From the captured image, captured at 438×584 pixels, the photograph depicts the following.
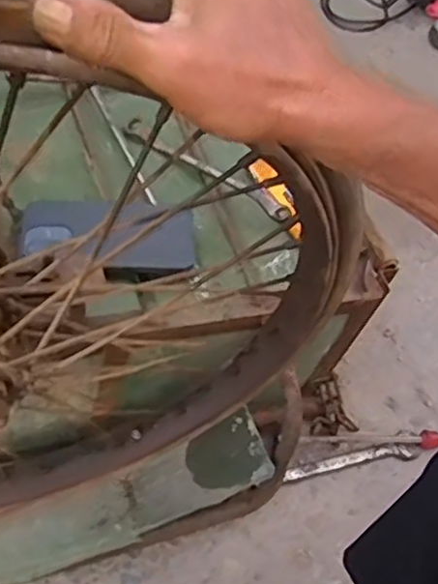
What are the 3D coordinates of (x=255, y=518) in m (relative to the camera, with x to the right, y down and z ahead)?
(0.050, 0.306, 0.907)

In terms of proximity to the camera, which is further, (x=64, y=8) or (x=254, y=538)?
(x=254, y=538)

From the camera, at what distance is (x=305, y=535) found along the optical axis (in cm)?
89.7

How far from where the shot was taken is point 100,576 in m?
0.862

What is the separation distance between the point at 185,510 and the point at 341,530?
245mm

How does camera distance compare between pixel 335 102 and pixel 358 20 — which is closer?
pixel 335 102

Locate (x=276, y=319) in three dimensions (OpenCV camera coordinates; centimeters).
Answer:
(5.0, 2.4, 59.2)

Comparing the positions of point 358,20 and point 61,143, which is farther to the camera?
point 358,20

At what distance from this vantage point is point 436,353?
1.048 metres

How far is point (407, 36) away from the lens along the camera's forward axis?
1.431 metres

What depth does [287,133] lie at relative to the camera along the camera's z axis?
0.309 meters

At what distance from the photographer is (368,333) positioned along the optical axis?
3.469 ft

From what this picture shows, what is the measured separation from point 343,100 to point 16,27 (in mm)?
140

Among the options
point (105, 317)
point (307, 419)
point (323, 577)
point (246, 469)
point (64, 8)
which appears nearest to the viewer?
point (64, 8)

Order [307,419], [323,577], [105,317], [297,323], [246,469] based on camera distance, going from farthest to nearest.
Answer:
[307,419] > [323,577] > [246,469] > [105,317] > [297,323]

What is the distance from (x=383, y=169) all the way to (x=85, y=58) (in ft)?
0.453

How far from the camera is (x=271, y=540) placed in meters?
0.892

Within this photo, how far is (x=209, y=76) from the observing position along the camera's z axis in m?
0.296

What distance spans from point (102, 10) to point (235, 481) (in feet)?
1.884

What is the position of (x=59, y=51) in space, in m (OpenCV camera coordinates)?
(-0.067, -0.102, 0.303)

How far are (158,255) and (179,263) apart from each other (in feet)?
0.083

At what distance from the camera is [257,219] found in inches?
31.38

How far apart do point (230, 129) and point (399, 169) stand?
7.8 cm
